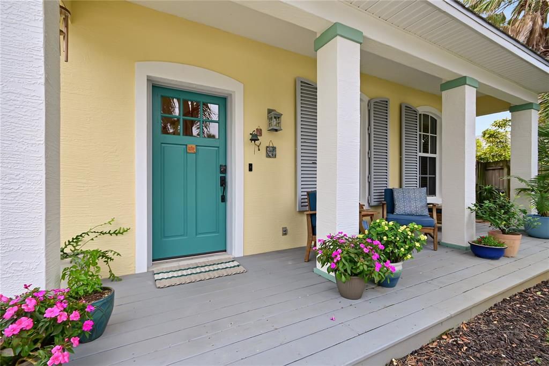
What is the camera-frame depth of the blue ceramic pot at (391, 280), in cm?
220.5
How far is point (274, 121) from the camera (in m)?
3.201
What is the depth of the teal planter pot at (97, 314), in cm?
146.0
